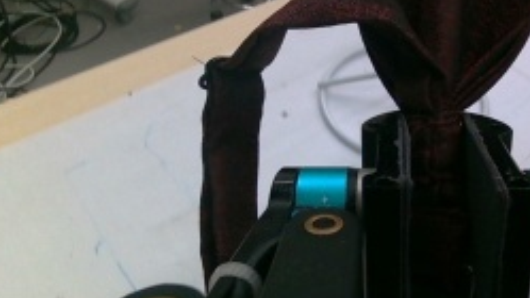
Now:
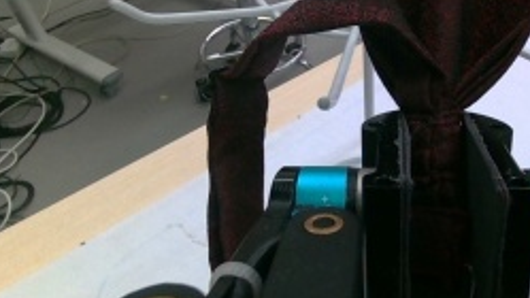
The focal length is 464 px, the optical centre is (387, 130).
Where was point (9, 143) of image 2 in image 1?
[26, 60]
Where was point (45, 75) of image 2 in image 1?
out of view
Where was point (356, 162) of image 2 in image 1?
hidden
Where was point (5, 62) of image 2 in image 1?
out of view
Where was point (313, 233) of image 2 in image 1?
on the gripper
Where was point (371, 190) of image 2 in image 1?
on the gripper
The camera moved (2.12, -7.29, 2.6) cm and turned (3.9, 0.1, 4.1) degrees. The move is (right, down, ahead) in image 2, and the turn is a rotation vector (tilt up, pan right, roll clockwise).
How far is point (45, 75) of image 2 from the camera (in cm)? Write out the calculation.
Match in image 1: out of view, so can't triangulate
Depth: about 151.0 cm
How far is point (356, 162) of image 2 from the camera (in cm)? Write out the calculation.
Match in image 1: hidden, so can't triangulate
Depth: about 39.8 cm
